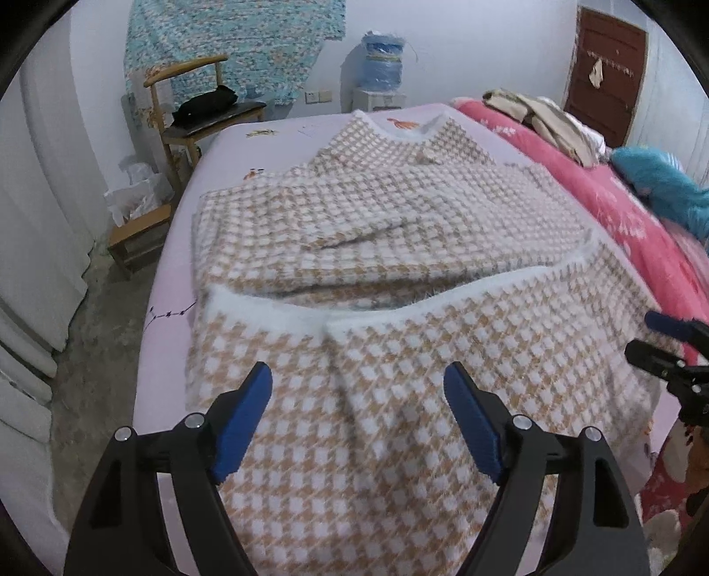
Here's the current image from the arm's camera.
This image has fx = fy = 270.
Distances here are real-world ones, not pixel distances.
Work out how far the spot at pixel (358,403) is from the spot at pixel (493,271). Don't use digits. Answer: thirteen centimetres
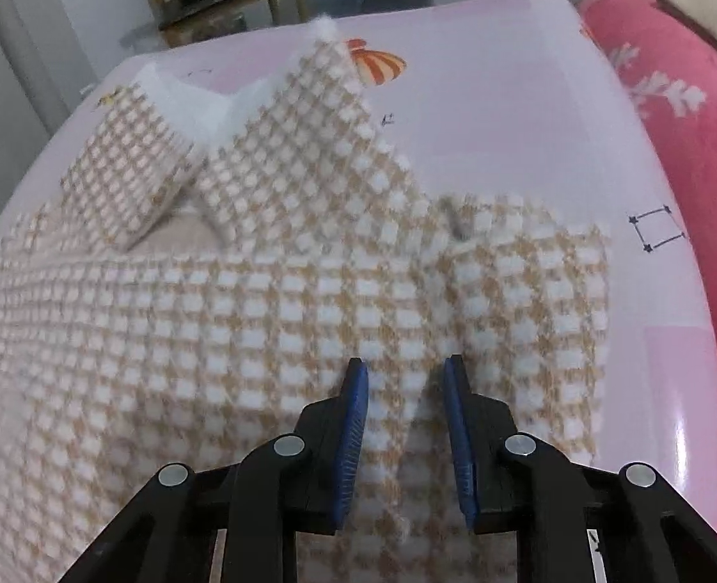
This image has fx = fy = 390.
Work out how far the spot at pixel (158,326) is from the spot at pixel (160,139). Don't use digits. Answer: thirteen centimetres
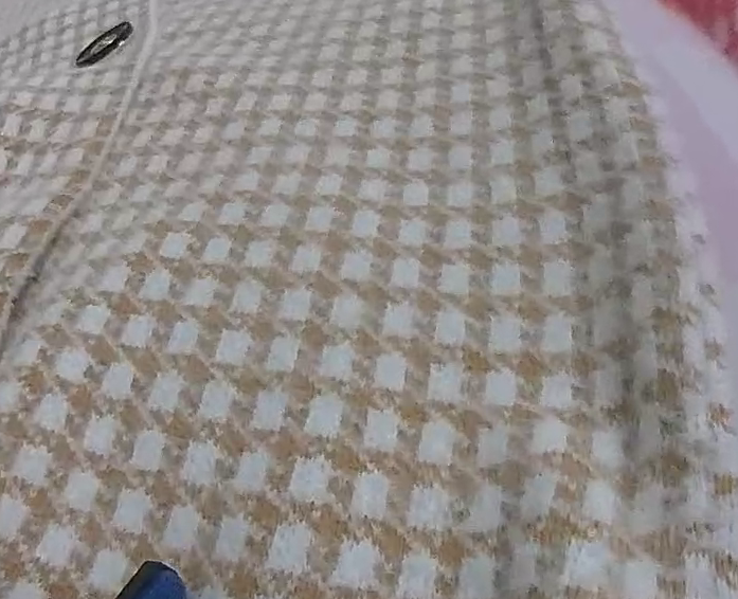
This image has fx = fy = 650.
Work out how far the spot at pixel (479,323) is from the spot at pixel (165,22). Don't use digits. Answer: twenty-one centimetres
